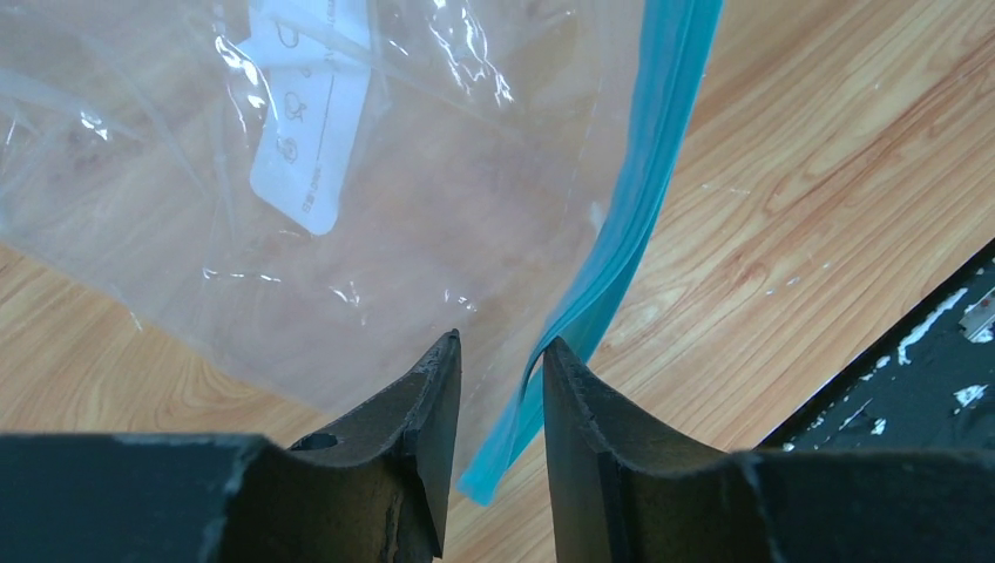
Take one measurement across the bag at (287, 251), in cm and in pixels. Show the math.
Real span ≈ 25.1 cm
Endpoints: (22, 251), (641, 251)
Span in the image = 641 - 22 = 619 px
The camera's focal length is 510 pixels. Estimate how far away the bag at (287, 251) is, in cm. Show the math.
Depth = focal length × real span / span in the image = 510 × 25.1 / 619 = 20.7 cm
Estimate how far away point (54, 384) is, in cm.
20.1
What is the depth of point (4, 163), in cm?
20.3
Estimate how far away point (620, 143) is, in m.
0.215
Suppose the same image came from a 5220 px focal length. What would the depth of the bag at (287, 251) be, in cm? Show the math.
Depth = focal length × real span / span in the image = 5220 × 25.1 / 619 = 211.7 cm
